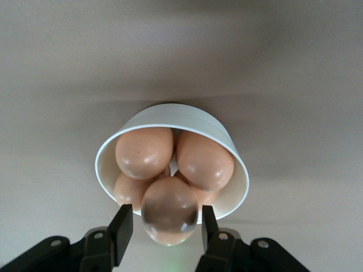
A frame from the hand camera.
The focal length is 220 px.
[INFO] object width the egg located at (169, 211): 3.9cm
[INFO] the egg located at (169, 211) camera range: 14.2cm
